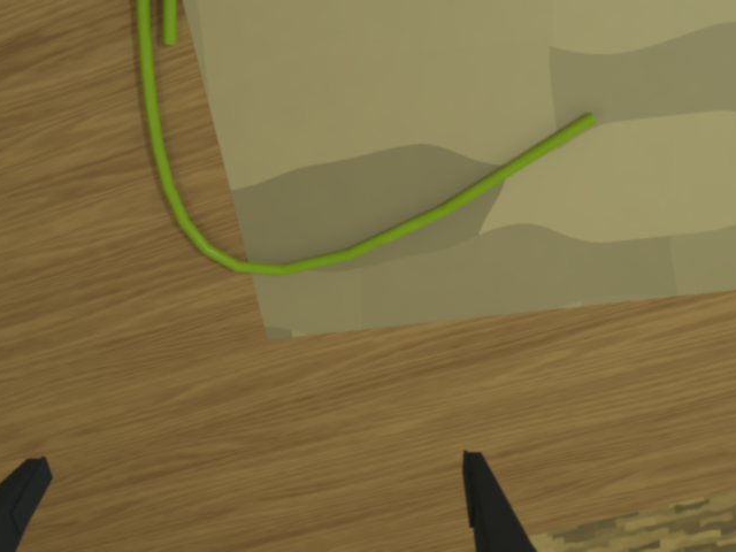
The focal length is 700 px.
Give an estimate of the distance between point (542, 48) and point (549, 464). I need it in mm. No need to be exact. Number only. 286
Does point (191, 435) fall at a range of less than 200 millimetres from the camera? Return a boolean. False
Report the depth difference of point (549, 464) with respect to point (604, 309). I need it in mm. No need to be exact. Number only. 65
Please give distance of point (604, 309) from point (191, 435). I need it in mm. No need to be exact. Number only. 283
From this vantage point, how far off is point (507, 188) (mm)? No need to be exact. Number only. 386
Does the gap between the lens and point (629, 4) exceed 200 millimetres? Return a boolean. True
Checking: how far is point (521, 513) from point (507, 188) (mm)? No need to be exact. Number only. 261
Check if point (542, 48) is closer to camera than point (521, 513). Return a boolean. True
